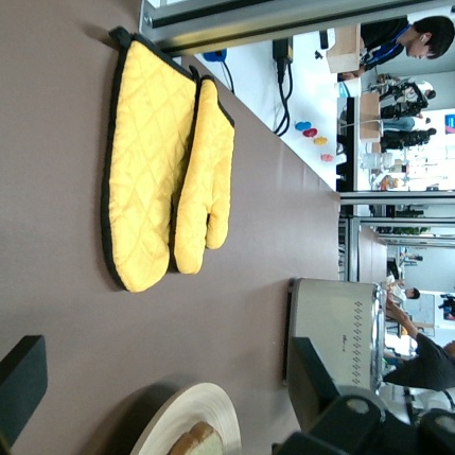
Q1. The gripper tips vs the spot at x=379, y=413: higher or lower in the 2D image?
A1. higher

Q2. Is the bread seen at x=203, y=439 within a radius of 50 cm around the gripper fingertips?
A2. yes

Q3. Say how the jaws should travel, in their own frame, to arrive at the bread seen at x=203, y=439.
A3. 2.0 cm right, 21.1 cm down and 25.5 cm forward

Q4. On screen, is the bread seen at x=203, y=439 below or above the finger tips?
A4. below

